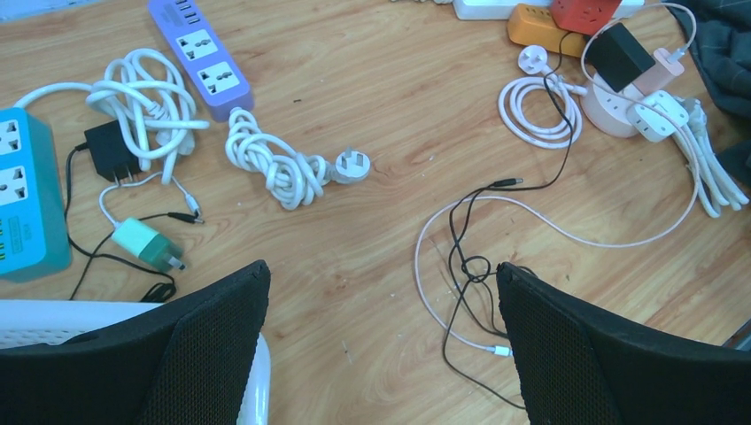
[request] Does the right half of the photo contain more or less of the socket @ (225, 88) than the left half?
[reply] Less
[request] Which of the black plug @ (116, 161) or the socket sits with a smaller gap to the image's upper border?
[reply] The socket
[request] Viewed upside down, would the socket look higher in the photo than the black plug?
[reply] No
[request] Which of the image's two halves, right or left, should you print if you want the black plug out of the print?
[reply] Right
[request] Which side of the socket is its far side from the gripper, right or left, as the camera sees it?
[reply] Left
